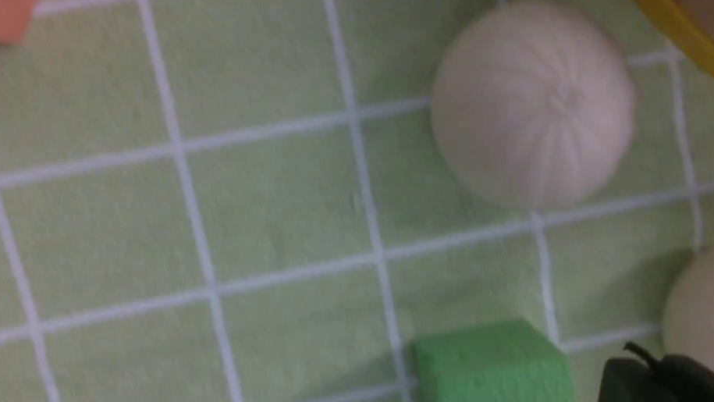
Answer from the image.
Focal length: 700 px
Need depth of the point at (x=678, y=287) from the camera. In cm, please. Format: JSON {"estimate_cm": 20.1}
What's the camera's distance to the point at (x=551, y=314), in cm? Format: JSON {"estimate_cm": 20.9}
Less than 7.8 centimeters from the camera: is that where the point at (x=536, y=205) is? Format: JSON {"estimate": false}
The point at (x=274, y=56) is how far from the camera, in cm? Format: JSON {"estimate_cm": 19.5}
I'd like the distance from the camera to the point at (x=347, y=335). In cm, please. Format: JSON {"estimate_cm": 20.4}
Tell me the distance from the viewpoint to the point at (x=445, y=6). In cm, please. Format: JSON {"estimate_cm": 19.8}
